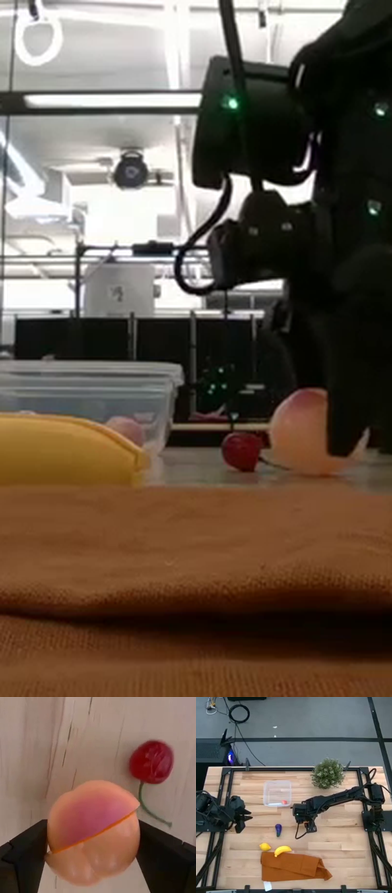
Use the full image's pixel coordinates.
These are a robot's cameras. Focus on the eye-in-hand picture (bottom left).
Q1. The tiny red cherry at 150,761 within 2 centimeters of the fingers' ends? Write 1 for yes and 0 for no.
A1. 0

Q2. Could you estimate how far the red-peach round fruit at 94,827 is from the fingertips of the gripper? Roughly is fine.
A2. About 0.03 meters from the red-peach round fruit at 94,827.

